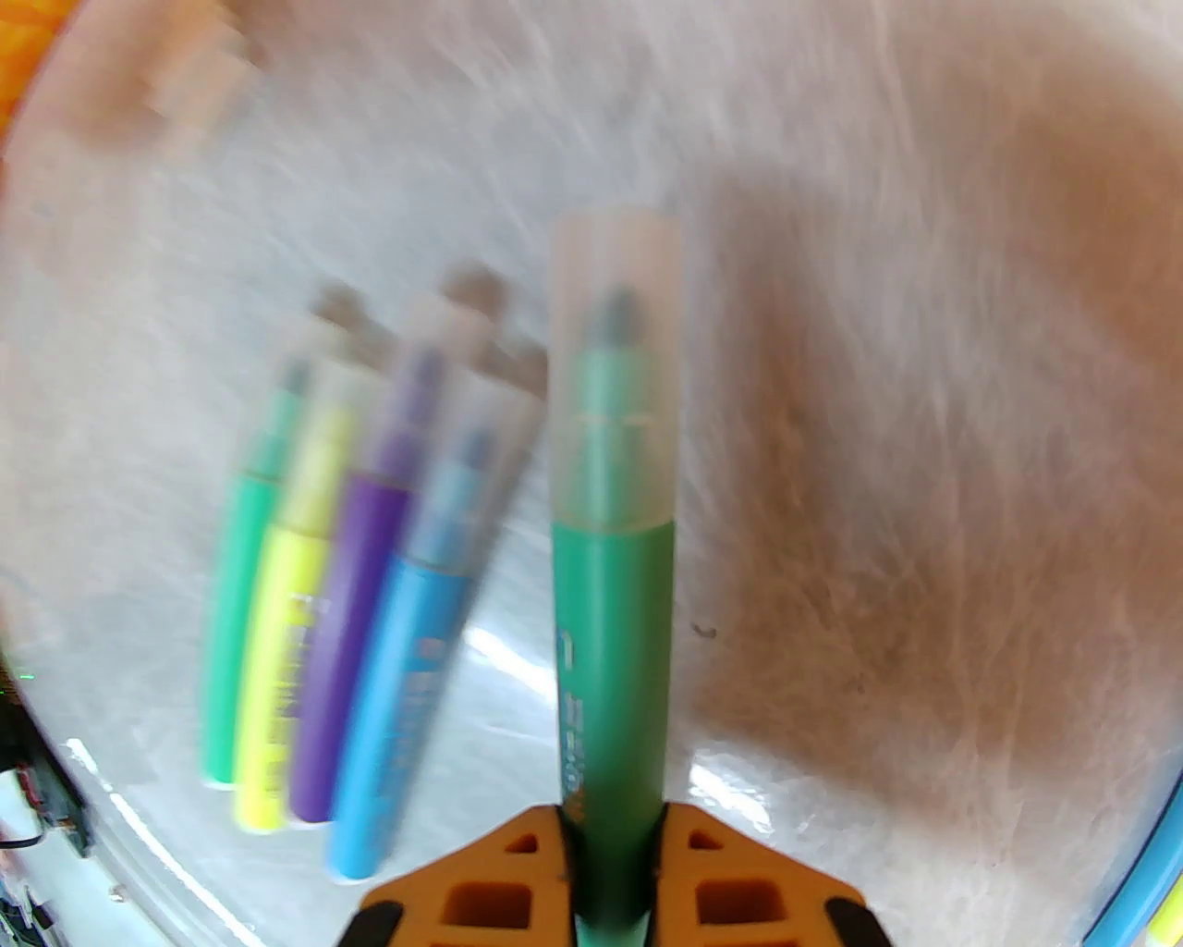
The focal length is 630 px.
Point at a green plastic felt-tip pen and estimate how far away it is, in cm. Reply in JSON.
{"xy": [617, 261], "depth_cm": 10.5}
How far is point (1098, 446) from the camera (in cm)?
8.8
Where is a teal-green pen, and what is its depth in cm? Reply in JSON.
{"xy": [256, 485], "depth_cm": 11.9}
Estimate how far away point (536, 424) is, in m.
0.115
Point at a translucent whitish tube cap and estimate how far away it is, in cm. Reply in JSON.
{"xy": [441, 337], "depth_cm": 11.6}
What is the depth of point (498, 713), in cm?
12.4
